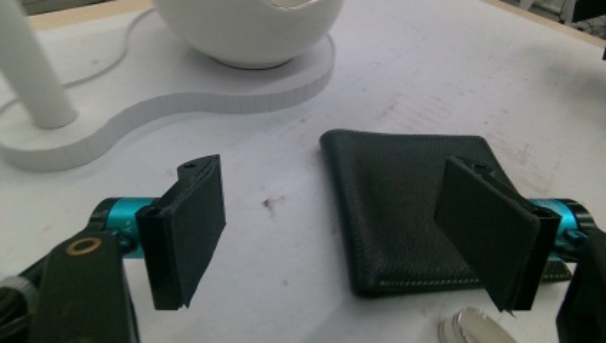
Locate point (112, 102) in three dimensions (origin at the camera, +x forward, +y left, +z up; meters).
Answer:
(0.187, 0.116, 0.042)

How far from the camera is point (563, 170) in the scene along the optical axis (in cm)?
22.3

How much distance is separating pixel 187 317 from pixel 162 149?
0.100 m

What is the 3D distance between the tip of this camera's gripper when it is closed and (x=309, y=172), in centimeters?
7.5

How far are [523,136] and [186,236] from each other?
26.8 centimetres

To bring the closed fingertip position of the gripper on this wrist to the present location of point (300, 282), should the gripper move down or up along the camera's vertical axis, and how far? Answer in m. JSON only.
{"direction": "down", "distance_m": 0.044}

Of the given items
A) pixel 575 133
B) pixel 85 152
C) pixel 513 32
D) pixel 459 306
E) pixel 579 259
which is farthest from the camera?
pixel 513 32

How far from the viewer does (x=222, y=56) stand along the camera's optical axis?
8.06 inches

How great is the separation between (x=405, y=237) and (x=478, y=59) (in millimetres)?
272

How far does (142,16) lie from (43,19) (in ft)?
0.360

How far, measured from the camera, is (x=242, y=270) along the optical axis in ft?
0.467

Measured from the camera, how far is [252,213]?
16.3 centimetres

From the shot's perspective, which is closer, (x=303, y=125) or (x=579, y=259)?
(x=579, y=259)

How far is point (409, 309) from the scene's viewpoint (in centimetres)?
14.1

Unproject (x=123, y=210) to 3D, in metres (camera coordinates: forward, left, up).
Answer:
(0.080, 0.046, -0.010)

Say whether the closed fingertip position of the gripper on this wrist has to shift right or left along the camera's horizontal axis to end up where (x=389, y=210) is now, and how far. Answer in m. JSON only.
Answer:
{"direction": "right", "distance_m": 0.034}

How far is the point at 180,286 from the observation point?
73mm

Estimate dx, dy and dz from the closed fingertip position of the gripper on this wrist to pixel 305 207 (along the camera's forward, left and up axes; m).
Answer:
(0.057, 0.009, -0.012)

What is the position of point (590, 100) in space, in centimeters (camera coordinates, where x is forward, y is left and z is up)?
(30.0, -28.0, 6.9)

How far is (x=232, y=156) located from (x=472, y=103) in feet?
0.688

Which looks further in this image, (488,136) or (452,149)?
(488,136)

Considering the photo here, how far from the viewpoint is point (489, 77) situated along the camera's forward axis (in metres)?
0.302

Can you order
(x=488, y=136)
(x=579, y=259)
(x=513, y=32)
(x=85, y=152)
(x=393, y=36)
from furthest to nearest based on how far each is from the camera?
(x=513, y=32) > (x=393, y=36) > (x=488, y=136) > (x=85, y=152) > (x=579, y=259)

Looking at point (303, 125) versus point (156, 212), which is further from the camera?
point (303, 125)

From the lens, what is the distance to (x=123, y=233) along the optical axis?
0.257ft

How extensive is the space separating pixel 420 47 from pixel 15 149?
33.9cm

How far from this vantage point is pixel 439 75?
0.291m
